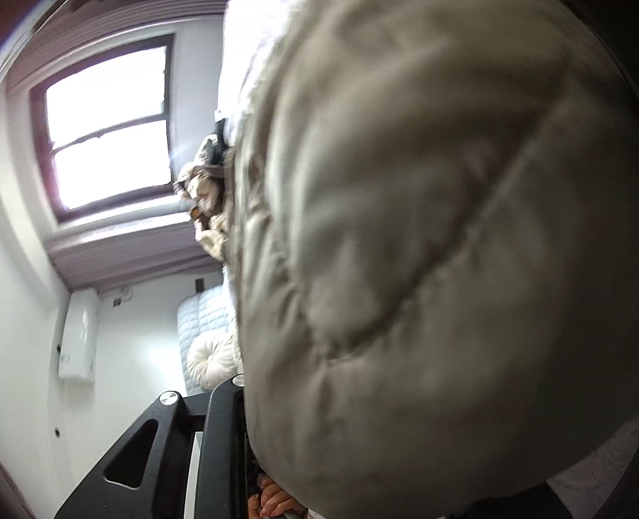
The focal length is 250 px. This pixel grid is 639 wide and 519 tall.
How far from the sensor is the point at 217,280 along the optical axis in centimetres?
224.5

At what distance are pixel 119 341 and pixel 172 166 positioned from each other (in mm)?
1495

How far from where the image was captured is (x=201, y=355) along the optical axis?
133.6cm

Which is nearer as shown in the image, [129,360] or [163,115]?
[163,115]

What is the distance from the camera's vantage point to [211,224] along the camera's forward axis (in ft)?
2.97

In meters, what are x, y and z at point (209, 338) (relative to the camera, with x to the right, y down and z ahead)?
(-0.638, 0.403, 1.404)

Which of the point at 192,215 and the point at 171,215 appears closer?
the point at 192,215

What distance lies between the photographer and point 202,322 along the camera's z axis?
1.61m

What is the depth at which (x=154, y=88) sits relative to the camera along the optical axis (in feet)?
3.60

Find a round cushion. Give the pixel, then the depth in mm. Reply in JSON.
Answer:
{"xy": [212, 359], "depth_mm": 1315}

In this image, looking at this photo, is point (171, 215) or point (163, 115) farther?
point (171, 215)

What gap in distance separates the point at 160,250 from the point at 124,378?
3.682 ft

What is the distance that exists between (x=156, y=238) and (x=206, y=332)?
92.1cm

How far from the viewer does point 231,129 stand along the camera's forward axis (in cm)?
67.4

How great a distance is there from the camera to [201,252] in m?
2.10

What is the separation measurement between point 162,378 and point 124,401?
397 mm

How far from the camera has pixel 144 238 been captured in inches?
64.71

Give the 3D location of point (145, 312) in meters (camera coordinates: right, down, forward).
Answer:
(-1.473, 0.345, 1.798)
